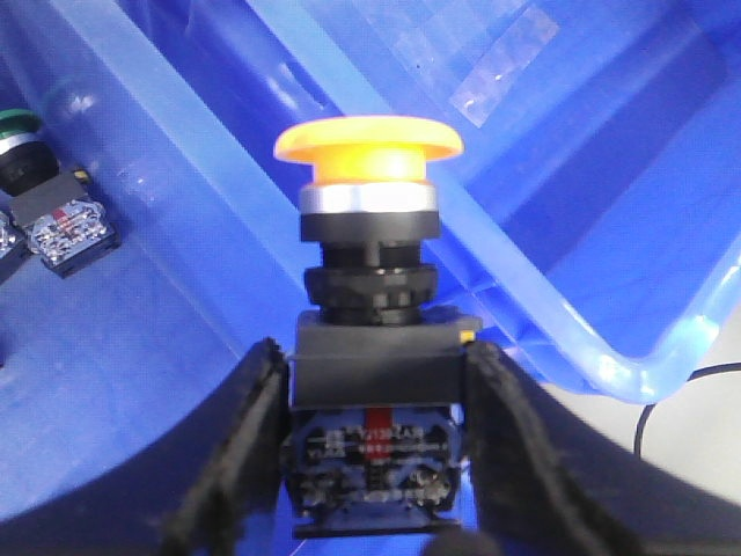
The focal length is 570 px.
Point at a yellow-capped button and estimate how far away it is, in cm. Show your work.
Location: (351, 150)
Edges: (274, 152), (462, 146)
Size in the image = sqrt((462 - 274)^2 + (152 - 146)^2) = 188 px
Real size: about 3.6 cm
Depth = focal length * real size / size in the image = 570 * 3.6 / 188 = 10.9 cm
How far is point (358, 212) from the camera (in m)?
0.10
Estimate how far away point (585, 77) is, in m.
0.44
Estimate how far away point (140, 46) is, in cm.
17.5
